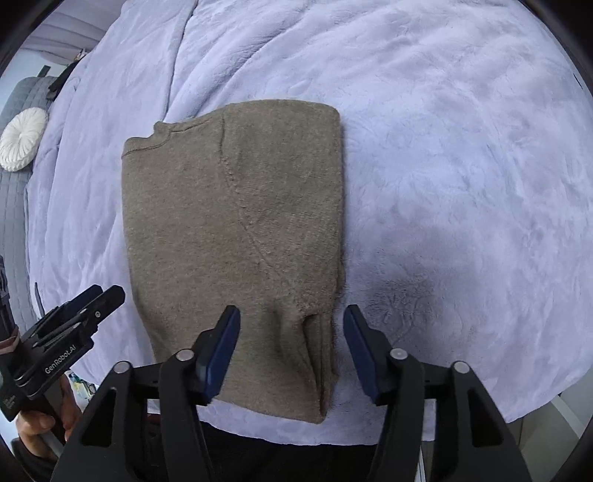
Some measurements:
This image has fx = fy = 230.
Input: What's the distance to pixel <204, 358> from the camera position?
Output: around 72 mm
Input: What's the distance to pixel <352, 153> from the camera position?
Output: around 169 mm
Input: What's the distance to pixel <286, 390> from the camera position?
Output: around 156 mm
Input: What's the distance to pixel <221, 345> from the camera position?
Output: around 84 mm
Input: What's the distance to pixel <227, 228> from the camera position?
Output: around 170 mm
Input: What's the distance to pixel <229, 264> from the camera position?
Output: around 170 mm
